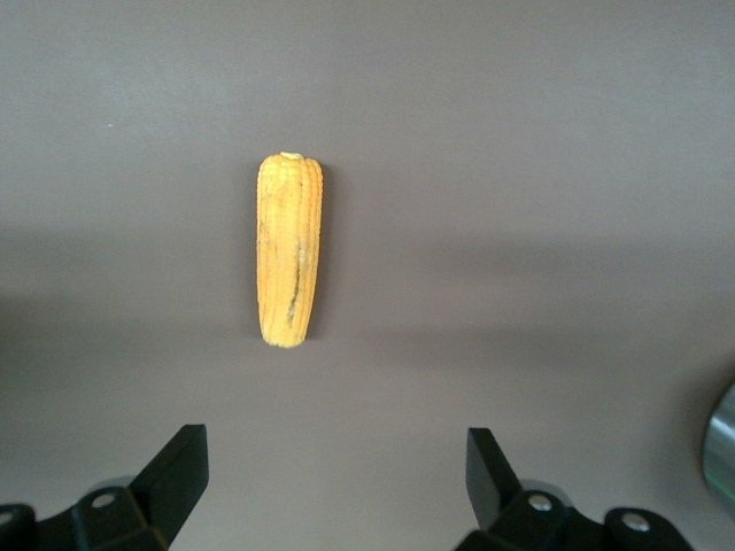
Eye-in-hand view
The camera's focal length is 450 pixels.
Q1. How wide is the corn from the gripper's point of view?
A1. 0.046 metres.

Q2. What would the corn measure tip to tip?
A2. 0.154 metres.

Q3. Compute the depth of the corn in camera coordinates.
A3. 0.321 metres.

